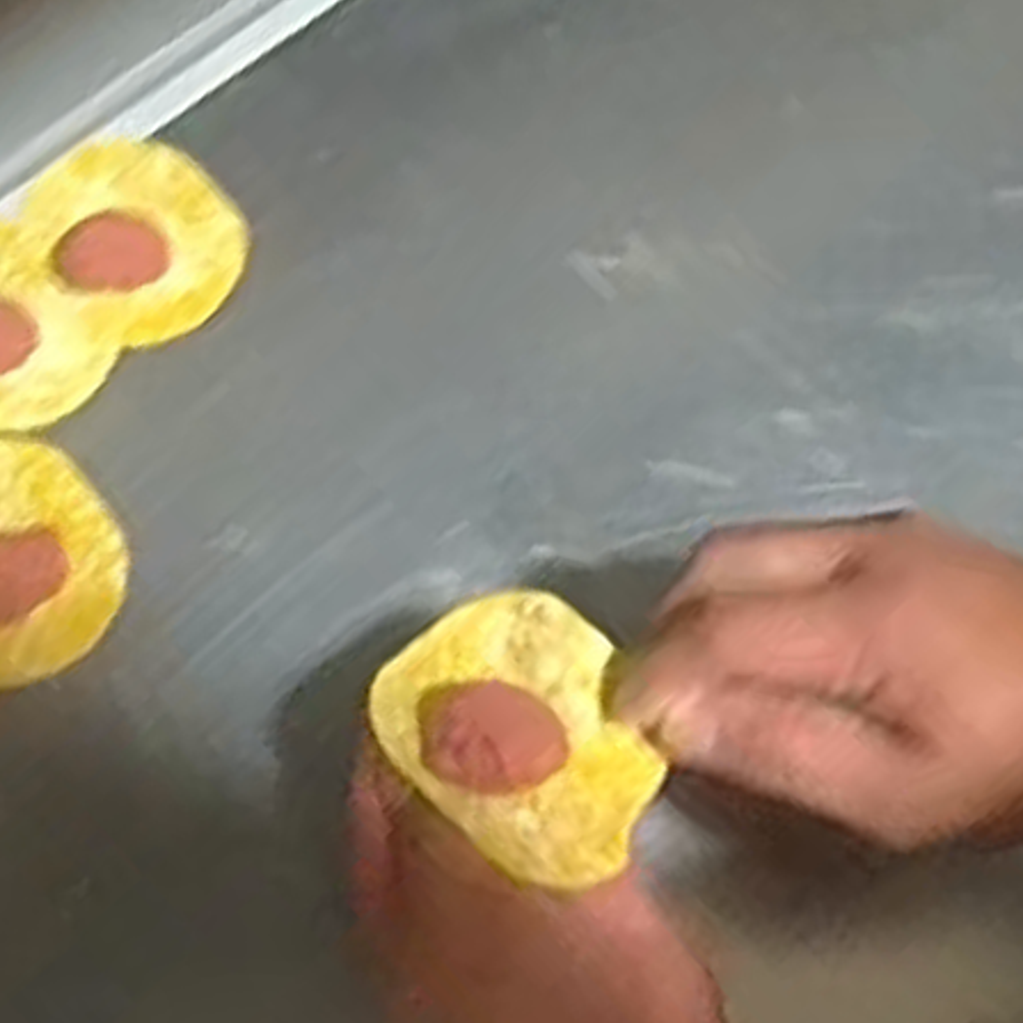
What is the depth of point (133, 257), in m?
0.618
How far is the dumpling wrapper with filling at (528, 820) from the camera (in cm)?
46.1
